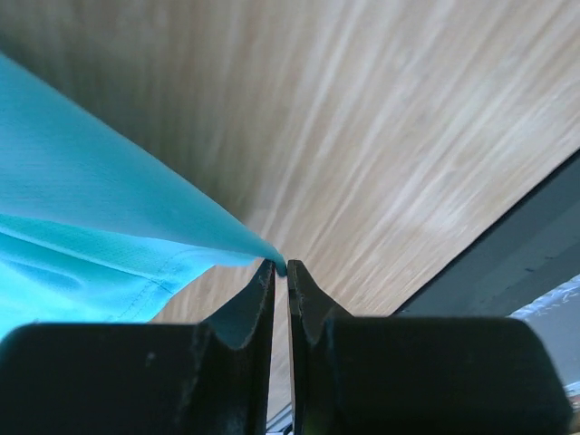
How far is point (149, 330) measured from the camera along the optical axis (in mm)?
34

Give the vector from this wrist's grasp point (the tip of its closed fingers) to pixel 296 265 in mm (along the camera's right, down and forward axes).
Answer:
(6, -1, -17)

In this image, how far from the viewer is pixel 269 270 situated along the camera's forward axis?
125mm

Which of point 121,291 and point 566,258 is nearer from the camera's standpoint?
point 121,291

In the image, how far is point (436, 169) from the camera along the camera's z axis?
0.168 meters

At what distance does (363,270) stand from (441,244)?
0.168ft

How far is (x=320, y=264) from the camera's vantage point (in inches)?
8.75

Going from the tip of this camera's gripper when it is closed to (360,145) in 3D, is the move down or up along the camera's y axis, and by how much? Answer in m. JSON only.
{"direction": "up", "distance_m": 0.050}

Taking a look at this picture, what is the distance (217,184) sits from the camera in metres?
0.160

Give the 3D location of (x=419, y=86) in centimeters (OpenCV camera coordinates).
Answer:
(4.8, -5.0, 13.2)

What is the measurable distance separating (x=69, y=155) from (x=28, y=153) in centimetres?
1.2

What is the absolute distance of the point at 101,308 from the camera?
0.668ft

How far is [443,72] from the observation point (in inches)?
5.06

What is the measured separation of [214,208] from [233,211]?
0.110 ft

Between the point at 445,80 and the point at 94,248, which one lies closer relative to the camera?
the point at 445,80

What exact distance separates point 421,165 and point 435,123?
0.91 inches

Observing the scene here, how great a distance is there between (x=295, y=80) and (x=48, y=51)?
7.8 cm

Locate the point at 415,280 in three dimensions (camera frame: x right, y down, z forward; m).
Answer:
(0.089, 0.044, 0.254)

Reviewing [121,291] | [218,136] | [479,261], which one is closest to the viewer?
[218,136]

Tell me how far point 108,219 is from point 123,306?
9.1 cm

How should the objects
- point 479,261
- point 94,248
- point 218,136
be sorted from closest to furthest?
point 218,136 < point 94,248 < point 479,261

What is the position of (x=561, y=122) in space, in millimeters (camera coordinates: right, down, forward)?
(118, -42, 153)

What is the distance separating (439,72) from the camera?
0.422 feet

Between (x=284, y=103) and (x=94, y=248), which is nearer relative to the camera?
(x=284, y=103)

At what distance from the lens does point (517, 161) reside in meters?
0.169

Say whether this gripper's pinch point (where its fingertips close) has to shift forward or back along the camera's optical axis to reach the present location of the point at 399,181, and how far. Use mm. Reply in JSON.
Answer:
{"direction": "forward", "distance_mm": 22}

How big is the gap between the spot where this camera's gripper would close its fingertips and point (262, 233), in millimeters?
45
